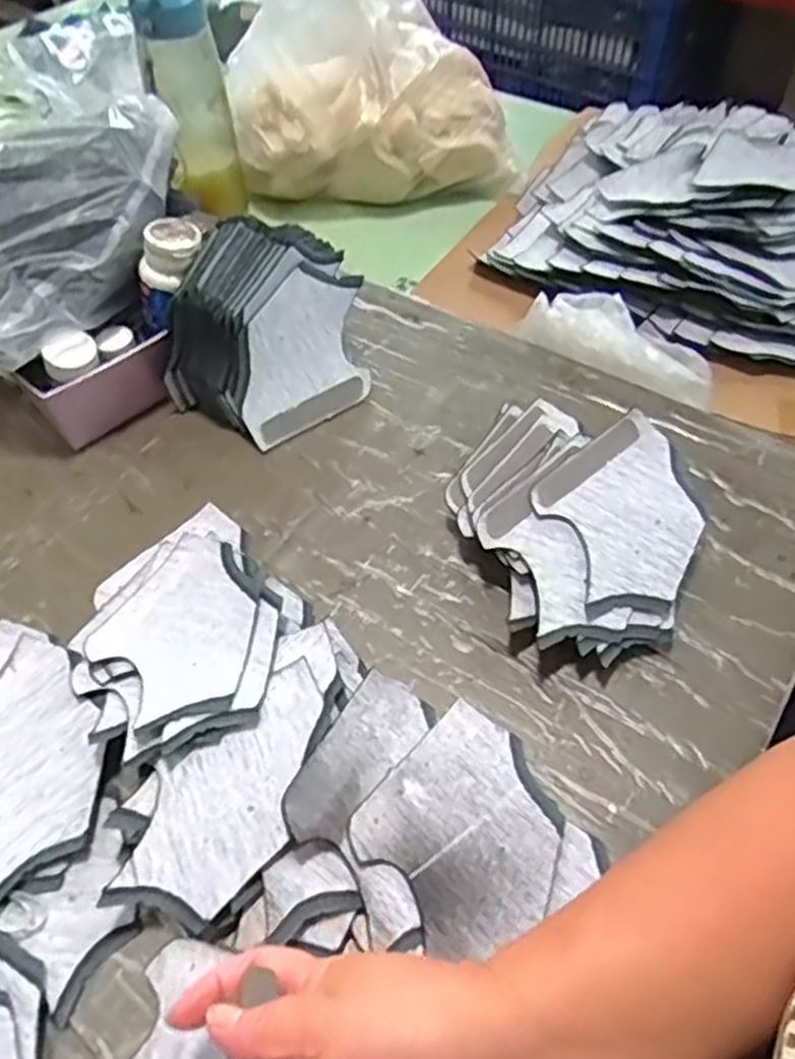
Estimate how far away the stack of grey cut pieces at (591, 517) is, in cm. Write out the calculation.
Opposite edges: (541, 399), (542, 650)
Physical size: about 16.5 cm
Size in the image = sqrt((542 - 541)^2 + (650 - 399)^2) = 251 px
Focal length: about 780 px
Distance from the camera = focal length * physical size / size in the image = 780 * 16.5 / 251 = 51.3 cm
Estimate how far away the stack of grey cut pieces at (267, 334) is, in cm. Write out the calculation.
Opposite edges: (264, 223), (264, 452)
Physical size: about 17.3 cm
Size in the image = 452 - 223 = 229 px
Distance from the camera = focal length * physical size / size in the image = 780 * 17.3 / 229 = 58.9 cm
